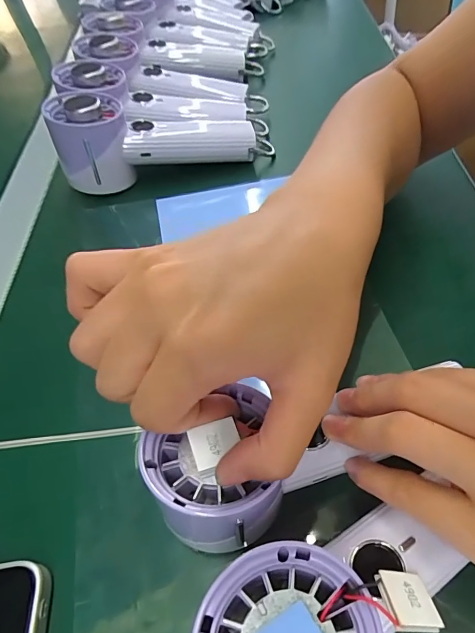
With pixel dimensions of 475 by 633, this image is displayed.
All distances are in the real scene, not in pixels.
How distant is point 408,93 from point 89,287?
9.87 inches

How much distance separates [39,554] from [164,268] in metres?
0.17

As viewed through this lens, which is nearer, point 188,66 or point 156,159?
point 156,159

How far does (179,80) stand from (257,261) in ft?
1.34

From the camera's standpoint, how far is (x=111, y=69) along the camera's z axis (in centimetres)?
45.7

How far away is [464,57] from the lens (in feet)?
0.89

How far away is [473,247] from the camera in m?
0.31

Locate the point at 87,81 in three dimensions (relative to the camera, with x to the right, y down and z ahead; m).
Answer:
(-0.124, -0.199, 0.429)

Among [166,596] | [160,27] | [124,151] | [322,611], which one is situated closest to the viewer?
[322,611]

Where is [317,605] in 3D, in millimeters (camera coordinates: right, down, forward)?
(29, 106, 128)

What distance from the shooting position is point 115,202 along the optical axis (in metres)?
0.41

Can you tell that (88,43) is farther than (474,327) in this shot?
Yes

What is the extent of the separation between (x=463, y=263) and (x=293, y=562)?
26.3 centimetres

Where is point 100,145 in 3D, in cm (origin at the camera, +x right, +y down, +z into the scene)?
(-10.7, -13.4, 39.1)

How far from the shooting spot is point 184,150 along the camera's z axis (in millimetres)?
414

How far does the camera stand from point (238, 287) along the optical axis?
0.14 m

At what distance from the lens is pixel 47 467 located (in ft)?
0.81

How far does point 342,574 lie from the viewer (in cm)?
13.2

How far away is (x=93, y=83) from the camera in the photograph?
432 mm

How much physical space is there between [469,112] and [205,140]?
0.741ft

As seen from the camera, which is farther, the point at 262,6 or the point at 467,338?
the point at 262,6

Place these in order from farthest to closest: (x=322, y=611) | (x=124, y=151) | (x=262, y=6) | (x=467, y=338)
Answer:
(x=262, y=6), (x=124, y=151), (x=467, y=338), (x=322, y=611)

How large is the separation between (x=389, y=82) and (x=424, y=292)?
145mm
